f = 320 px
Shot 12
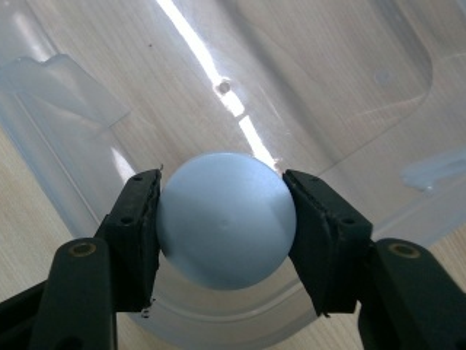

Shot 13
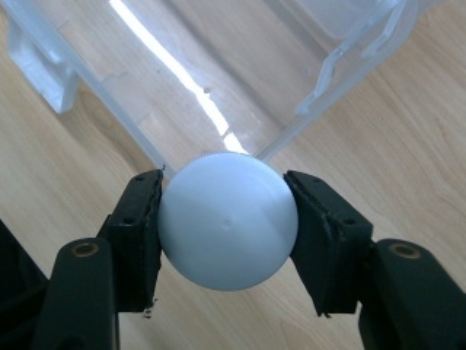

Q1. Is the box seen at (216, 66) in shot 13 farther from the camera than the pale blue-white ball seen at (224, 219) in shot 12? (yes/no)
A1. Yes.

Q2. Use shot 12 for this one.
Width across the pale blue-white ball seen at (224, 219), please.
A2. 3.7 cm.

